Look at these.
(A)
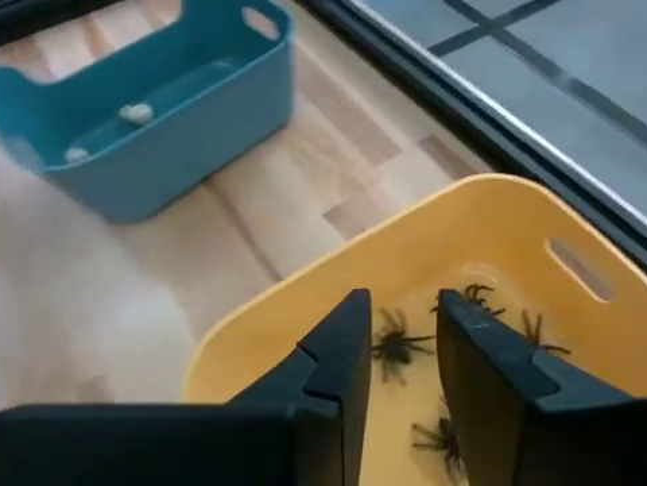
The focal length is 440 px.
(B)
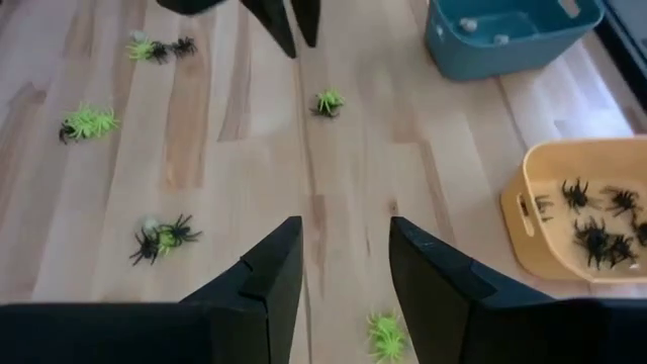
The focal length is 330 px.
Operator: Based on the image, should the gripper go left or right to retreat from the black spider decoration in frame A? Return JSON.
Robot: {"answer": "left"}
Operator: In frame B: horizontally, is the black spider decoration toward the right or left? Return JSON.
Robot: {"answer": "right"}
